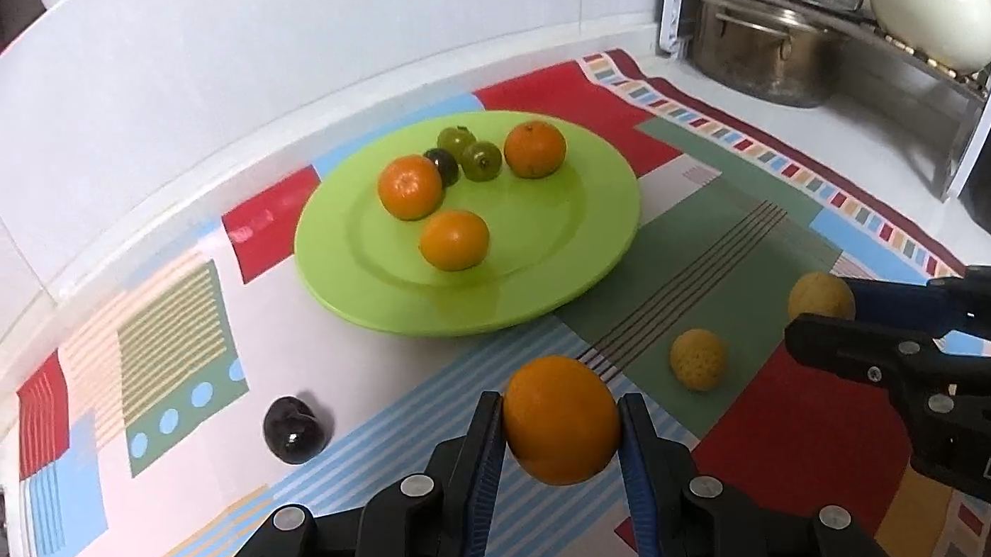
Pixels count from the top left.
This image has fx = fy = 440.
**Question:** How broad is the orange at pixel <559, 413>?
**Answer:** 1.1 inches

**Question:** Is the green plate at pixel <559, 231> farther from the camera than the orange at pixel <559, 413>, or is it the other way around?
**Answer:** the green plate

